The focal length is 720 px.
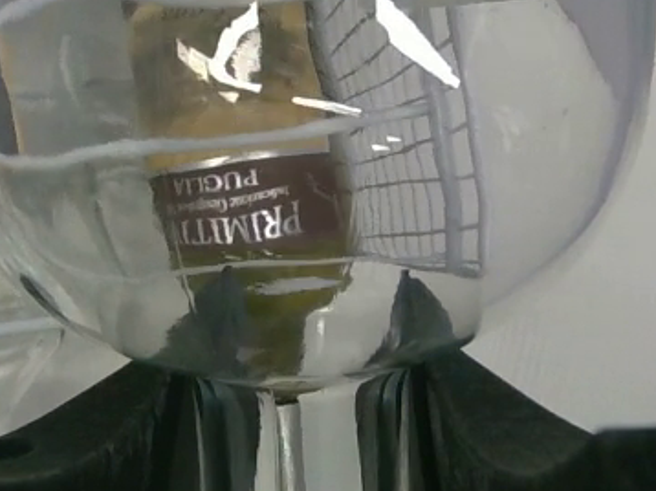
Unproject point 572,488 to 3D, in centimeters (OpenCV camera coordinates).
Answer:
(1.4, 1.4, 4.2)

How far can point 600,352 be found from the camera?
0.350 m

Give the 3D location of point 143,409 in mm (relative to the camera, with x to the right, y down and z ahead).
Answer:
(-22, 20, 87)

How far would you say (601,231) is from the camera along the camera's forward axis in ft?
1.148

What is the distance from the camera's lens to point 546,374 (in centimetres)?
34.2

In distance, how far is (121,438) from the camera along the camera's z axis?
7.7 cm

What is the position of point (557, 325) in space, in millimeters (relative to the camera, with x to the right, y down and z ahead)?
(110, 38, 344)

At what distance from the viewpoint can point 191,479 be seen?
4.07 inches

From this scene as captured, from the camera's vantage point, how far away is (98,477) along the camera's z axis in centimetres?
6.6

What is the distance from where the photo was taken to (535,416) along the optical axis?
8.3cm

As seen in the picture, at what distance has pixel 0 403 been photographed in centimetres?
25.7

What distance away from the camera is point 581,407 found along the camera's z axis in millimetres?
348
